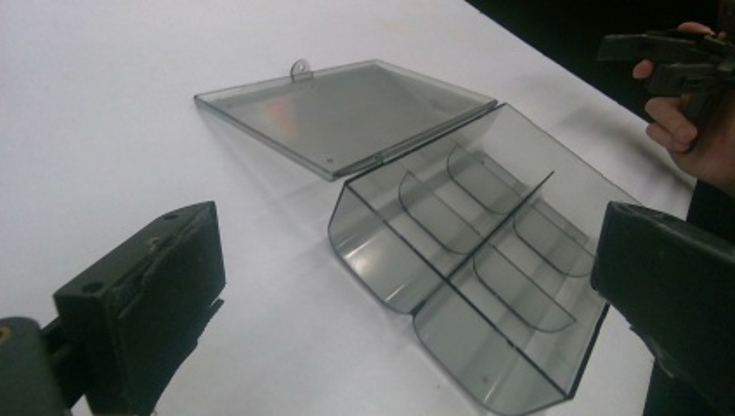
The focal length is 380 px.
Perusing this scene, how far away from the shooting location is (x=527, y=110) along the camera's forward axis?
0.41 m

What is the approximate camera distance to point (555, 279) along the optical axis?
0.24 meters

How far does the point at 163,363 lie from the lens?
0.208 feet

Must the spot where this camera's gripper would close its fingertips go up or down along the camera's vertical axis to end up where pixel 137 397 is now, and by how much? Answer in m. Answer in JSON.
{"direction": "down", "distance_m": 0.027}

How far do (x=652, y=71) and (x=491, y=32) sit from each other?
0.23 m

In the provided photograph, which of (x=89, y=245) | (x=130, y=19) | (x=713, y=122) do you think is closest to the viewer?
(x=89, y=245)

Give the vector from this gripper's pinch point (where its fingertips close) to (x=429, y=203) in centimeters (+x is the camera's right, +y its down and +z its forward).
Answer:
(3.0, -0.5, 13.6)

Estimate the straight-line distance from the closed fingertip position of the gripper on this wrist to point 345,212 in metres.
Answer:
0.07

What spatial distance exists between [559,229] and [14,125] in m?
0.33

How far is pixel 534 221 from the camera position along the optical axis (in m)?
0.27

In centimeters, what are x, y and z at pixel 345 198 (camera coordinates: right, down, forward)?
(-1.0, -0.5, 17.2)

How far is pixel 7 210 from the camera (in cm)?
15.5

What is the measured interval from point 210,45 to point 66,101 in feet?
0.37

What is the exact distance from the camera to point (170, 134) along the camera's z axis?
0.699 ft

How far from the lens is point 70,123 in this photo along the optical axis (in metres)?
0.19

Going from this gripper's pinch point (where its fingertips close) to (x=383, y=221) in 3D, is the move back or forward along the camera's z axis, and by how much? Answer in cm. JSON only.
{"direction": "forward", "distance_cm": 5.1}

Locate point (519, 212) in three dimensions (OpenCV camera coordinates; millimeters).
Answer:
(107, 3, 266)

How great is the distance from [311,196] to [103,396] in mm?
168

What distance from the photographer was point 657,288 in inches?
3.06

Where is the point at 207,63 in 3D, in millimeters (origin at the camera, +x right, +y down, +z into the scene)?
(-115, -104, 269)

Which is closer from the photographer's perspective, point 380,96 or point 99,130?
point 99,130

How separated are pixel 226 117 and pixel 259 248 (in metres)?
0.09

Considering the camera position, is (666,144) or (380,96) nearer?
(380,96)

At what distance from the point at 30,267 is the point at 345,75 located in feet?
0.83

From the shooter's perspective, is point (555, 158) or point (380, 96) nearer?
point (555, 158)

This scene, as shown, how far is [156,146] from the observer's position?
204mm

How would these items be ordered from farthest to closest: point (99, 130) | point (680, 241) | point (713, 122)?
point (713, 122) → point (99, 130) → point (680, 241)
